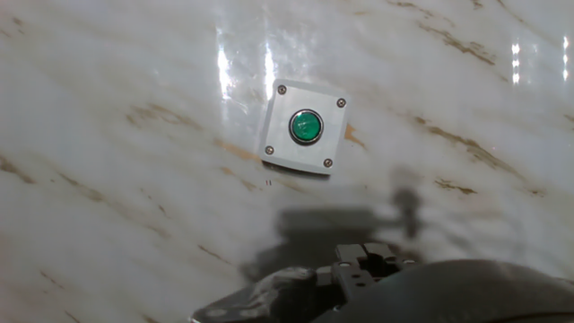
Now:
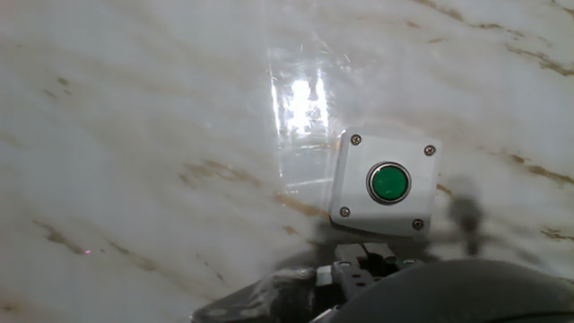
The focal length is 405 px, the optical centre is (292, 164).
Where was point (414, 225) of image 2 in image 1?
[325, 164]
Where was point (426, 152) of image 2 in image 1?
[338, 104]
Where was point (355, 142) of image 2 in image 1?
[281, 91]
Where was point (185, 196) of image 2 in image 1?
[131, 135]
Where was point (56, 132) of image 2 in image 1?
[10, 69]
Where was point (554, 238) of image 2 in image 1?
[445, 187]
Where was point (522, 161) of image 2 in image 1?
[423, 122]
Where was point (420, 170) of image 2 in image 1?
[332, 119]
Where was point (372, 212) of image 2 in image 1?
[292, 151]
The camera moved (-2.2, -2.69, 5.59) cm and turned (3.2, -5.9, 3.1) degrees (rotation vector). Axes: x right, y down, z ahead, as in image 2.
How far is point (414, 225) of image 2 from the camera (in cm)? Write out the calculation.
In image 1: (325, 164)
Lens distortion: small
Corrected for the turn = (325, 164) rotated by (-3.2, 5.9, -3.1) degrees = (368, 184)
Parallax in x = 368 - 414 = -46 px
Pixels from centre = 368 - 292 = 76 px
Depth = (focal length * move right - pixels from centre * move ahead) / parallax = (405 * (-2.2) - 76 * 5.59) / (-46) = (-891 - 424.84) / (-46) = -1315.84 / (-46) = 28.6 cm
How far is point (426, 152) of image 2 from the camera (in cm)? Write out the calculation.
In image 1: (338, 104)
Lens distortion: small
Corrected for the turn = (338, 104) rotated by (-3.2, 5.9, -3.1) degrees = (378, 123)
Parallax in x = 378 - 426 = -48 px
Pixels from centre = 378 - 292 = 86 px
Depth = (focal length * move right - pixels from centre * move ahead) / parallax = (405 * (-2.2) - 86 * 5.59) / (-48) = (-891 - 480.74) / (-48) = -1371.74 / (-48) = 28.6 cm
